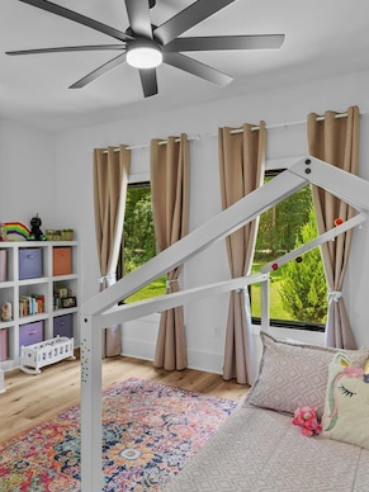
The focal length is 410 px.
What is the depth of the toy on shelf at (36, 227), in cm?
445.3
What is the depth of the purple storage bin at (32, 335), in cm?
416.8
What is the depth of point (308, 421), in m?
1.74
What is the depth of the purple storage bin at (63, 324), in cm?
459.2
